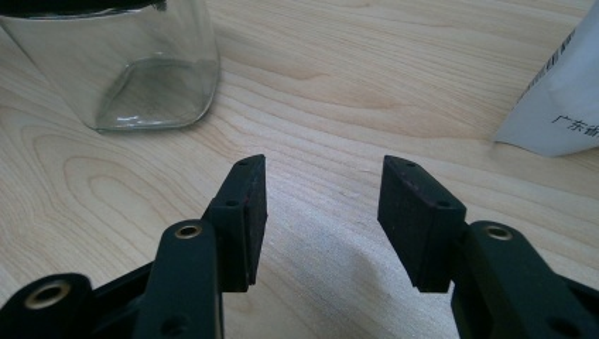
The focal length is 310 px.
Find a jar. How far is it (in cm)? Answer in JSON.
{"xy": [133, 64], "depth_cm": 13.4}
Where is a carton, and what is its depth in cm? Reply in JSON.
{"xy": [558, 99], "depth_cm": 12.5}
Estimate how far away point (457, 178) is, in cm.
14.1
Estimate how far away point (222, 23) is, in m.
0.235
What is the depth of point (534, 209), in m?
0.130
